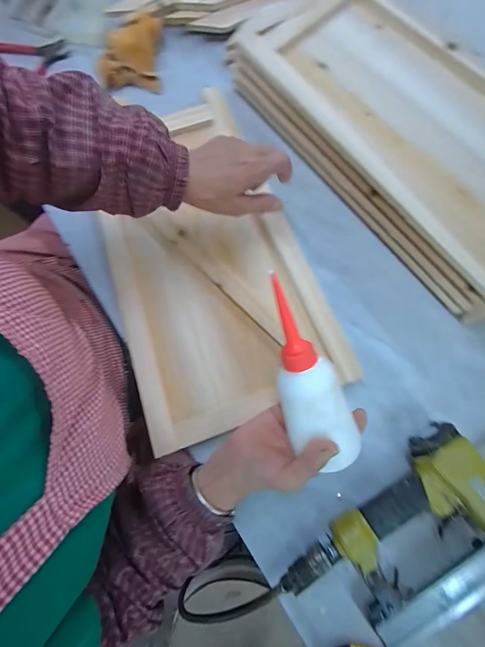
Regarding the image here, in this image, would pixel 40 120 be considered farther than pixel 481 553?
No

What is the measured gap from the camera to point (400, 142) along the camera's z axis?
37.7 cm

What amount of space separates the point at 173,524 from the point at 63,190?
12.57 inches

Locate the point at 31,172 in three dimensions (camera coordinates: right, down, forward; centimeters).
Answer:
(-16.6, -11.9, 23.9)

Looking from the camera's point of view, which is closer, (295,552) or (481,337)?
(295,552)

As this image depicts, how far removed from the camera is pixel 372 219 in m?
0.399

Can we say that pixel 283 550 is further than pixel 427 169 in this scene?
No

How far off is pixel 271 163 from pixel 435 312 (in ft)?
0.917

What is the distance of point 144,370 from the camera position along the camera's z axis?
37.4 centimetres

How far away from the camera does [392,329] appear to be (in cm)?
39.2

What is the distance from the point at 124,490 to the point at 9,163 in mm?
336

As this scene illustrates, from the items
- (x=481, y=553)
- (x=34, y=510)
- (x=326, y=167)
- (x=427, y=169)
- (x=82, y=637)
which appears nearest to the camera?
(x=34, y=510)

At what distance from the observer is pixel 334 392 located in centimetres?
24.9

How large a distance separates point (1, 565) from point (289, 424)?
20.4 centimetres

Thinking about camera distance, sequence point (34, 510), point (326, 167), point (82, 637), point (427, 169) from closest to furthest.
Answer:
point (34, 510)
point (82, 637)
point (427, 169)
point (326, 167)

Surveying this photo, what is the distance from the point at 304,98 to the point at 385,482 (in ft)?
1.530

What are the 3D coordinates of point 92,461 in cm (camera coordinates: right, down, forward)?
(-11.9, 11.0, 24.1)

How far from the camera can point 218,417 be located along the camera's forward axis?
13.87 inches

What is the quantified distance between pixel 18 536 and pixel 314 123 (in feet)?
1.563

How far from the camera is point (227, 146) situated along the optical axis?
299 millimetres

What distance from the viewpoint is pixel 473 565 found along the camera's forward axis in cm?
30.6

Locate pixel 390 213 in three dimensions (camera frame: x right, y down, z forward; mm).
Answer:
(181, -134, 369)

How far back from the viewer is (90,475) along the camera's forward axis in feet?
0.777
